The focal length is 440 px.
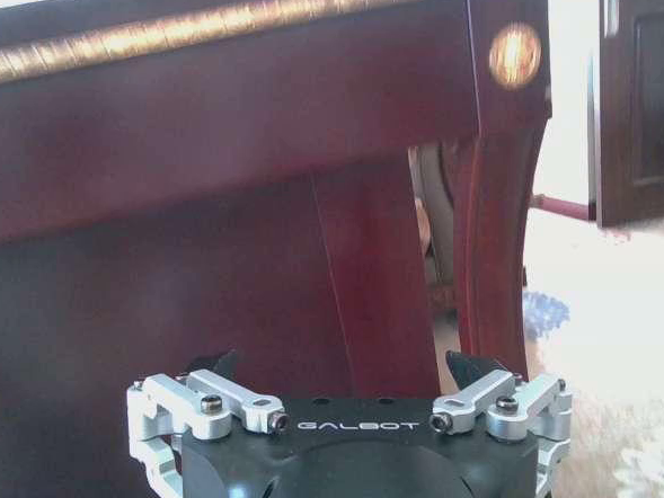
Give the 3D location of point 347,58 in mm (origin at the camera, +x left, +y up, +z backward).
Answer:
(-12, 145, -336)

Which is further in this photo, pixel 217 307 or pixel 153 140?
pixel 217 307

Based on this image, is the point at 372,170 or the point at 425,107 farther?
the point at 372,170

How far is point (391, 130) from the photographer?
1.177ft

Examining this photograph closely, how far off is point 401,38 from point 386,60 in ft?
0.07

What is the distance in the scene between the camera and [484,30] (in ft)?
1.15

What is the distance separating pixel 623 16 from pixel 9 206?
214.7 centimetres

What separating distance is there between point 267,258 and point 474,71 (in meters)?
0.41

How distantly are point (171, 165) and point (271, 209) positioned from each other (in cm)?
31.9

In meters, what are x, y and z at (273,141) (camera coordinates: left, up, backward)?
(0.046, 0.084, -0.344)

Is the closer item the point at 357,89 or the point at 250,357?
the point at 357,89

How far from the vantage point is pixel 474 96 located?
14.41 inches

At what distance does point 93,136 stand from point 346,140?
0.19 meters

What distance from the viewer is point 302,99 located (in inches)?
13.26

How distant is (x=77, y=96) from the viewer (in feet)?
1.01

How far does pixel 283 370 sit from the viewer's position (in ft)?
2.40

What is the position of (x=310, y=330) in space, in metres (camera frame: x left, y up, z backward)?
(0.035, -0.135, -0.725)

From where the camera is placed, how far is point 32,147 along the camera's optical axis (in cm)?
31.6

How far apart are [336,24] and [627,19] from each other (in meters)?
1.95

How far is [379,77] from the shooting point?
34.4 cm

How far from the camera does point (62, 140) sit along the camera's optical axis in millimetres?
316
